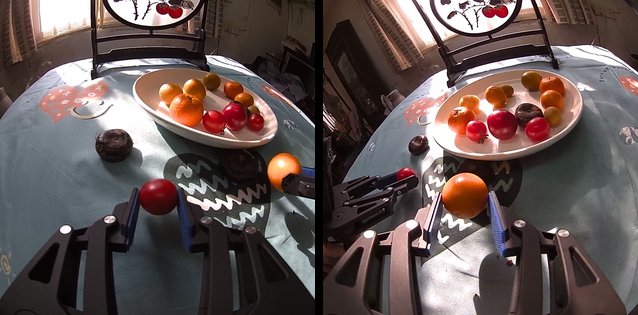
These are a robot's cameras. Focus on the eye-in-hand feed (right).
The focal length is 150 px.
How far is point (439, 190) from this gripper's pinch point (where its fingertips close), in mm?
82

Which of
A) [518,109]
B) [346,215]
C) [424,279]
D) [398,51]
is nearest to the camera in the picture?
[346,215]

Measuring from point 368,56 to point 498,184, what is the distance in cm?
180.9

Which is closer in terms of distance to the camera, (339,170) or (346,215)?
(346,215)

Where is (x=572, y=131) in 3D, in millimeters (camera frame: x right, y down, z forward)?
(129, -36, 177)

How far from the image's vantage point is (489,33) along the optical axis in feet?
1.119

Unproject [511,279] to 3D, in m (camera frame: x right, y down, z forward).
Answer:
(0.031, 0.110, 0.100)

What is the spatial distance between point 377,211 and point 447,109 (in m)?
0.229

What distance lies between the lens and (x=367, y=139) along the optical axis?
5.103 feet

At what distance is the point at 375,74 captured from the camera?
3.626 feet

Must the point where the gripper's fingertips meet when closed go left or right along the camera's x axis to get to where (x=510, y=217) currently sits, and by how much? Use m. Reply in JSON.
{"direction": "right", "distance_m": 0.030}

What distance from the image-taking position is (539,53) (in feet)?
1.169

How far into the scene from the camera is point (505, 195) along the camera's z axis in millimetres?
161

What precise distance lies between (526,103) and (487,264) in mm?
208

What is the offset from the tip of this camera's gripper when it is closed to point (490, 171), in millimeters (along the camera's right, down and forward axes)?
(23, -21, 46)

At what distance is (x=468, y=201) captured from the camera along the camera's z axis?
109 millimetres

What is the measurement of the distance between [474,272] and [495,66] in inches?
21.50

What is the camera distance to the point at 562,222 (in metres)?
0.116

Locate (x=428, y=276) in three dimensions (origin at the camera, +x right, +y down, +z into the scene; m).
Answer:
(-0.053, 0.132, 0.118)

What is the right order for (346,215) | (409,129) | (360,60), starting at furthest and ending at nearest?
1. (360,60)
2. (409,129)
3. (346,215)

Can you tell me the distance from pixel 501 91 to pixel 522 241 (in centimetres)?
23.6

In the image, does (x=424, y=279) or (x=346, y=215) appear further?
(x=424, y=279)

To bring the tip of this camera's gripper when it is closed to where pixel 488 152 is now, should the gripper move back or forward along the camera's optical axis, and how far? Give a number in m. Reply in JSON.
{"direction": "forward", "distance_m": 0.065}

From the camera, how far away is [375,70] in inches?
43.16

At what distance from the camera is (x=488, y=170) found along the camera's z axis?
0.173m

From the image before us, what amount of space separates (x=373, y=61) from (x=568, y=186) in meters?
1.826
